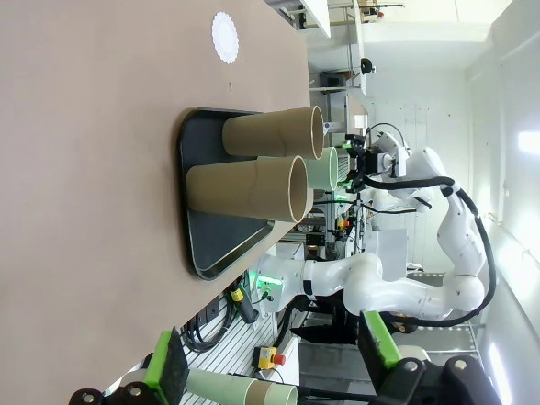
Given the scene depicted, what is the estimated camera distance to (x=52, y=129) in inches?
9.68

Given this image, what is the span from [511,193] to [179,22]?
4.45m

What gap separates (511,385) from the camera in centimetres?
284.4

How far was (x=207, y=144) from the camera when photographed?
50.1 centimetres

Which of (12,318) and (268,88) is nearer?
(12,318)

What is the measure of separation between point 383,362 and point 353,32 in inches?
169.46

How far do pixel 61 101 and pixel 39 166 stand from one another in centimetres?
6.4

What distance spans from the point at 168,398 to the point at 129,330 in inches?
11.58

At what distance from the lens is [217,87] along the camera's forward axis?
53.1 centimetres

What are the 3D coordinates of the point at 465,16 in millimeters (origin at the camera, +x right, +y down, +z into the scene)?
(2688, -2578, 3539)

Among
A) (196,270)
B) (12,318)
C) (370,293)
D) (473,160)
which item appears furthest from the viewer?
(473,160)

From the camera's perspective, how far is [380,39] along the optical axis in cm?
390.3

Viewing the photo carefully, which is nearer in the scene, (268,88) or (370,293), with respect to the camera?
(268,88)

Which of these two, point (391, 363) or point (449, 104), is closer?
point (391, 363)

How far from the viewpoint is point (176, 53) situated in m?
0.41

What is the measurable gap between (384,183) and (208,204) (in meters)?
0.57

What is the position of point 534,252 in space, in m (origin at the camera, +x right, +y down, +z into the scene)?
(2.982, 0.557, 2.889)

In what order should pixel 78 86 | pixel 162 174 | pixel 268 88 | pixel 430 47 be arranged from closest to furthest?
pixel 78 86
pixel 162 174
pixel 268 88
pixel 430 47

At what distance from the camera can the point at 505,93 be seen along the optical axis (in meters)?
3.46

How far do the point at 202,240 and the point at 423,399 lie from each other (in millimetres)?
434

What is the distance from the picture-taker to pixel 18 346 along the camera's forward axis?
0.671ft

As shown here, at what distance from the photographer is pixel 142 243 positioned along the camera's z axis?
37.1 cm

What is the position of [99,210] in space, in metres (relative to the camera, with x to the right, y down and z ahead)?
(-0.172, 0.008, 0.307)
